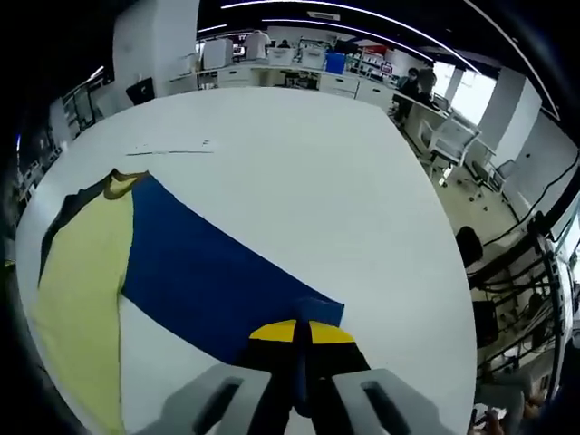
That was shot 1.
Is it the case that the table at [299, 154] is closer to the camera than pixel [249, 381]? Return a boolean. false
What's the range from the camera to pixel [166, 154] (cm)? approx. 30.1 cm
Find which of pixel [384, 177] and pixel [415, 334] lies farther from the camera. pixel [384, 177]
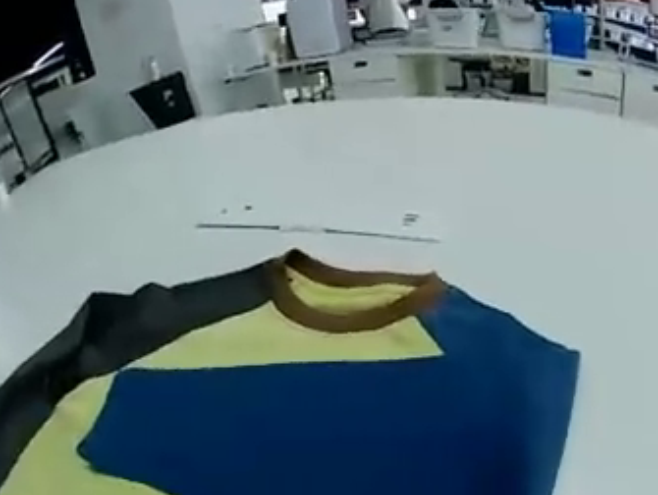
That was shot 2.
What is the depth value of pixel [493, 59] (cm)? approx. 377.1 cm
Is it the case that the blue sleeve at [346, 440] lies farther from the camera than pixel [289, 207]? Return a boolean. false
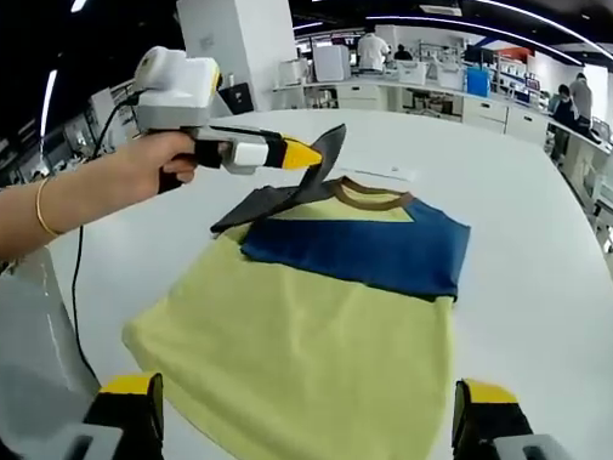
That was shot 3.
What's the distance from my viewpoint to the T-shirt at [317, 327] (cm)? approx. 24.7 cm
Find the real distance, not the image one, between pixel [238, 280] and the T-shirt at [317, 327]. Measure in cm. approx. 12.4 cm
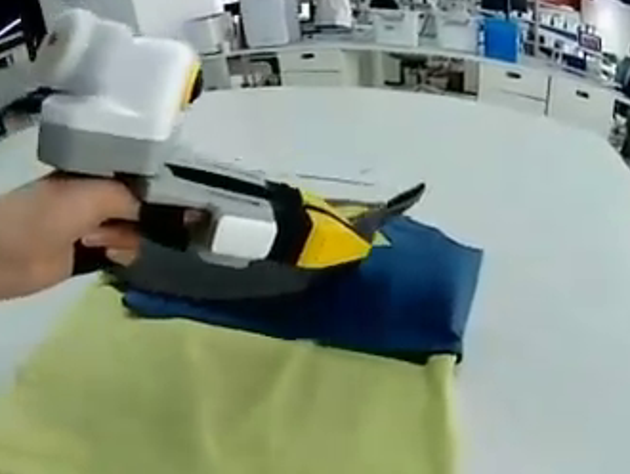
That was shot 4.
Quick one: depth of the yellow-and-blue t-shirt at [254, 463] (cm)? approx. 20.3 cm
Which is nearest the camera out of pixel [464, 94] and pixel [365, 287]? pixel [365, 287]
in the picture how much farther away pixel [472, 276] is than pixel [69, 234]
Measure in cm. approx. 18.0 cm
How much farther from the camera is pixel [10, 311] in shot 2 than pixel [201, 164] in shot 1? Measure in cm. 16.8 cm
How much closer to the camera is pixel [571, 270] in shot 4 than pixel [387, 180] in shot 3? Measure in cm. 11.9 cm
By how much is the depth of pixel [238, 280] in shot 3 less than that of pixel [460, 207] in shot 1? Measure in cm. 132.0 cm
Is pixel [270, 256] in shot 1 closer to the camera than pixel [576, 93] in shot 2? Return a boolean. true
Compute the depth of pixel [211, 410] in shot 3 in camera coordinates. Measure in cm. approx. 18.3 cm
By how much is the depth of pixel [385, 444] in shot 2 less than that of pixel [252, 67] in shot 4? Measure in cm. 317.1 cm
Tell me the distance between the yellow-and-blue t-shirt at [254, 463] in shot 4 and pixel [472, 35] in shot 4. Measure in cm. approx. 242.2 cm
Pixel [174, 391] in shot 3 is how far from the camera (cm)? approx. 20.0 cm
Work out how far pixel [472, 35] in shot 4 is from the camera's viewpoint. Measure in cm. approx. 199.1 cm
